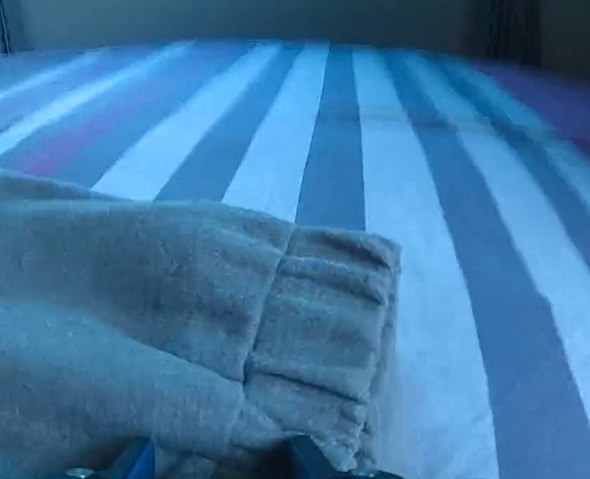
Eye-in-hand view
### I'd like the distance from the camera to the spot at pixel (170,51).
92.9 centimeters

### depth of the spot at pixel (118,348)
12.6 centimeters

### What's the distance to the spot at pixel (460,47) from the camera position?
165.0 centimeters

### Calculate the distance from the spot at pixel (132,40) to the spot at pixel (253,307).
179.8 centimeters

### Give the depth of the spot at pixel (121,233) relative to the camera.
15.9 centimeters

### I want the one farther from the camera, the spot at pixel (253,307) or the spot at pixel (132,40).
The spot at pixel (132,40)

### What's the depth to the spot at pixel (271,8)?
164.4 centimeters

